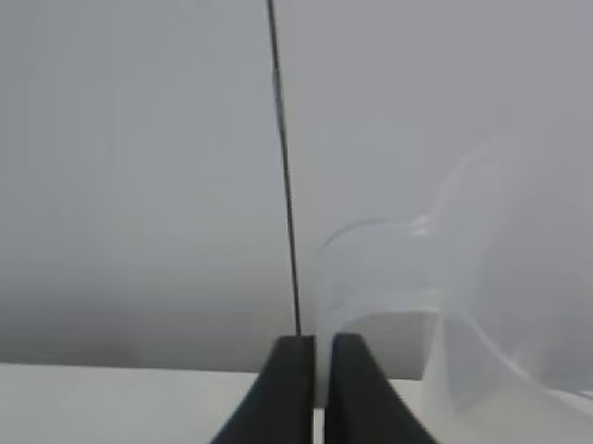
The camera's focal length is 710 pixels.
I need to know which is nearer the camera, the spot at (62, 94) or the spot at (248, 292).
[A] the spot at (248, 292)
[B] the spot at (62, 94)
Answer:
B
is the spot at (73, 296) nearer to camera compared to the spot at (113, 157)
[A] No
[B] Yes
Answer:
A
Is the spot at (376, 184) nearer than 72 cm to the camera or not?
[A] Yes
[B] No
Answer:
A
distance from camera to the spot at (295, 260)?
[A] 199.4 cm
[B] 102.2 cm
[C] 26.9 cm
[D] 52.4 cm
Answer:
D
